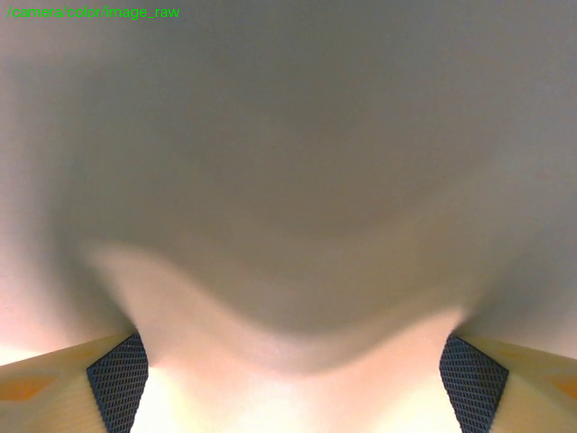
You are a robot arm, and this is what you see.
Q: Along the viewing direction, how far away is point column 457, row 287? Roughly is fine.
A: roughly 8cm
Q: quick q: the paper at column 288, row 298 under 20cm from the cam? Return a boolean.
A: true
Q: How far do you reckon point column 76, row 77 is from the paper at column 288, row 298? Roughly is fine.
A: roughly 6cm
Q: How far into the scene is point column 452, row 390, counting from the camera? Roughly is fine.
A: roughly 9cm
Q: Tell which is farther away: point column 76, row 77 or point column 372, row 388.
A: point column 372, row 388
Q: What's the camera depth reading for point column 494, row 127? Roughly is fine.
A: roughly 6cm
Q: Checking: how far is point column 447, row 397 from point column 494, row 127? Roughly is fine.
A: roughly 8cm
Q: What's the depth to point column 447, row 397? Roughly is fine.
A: roughly 10cm
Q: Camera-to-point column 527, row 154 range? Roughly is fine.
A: roughly 6cm
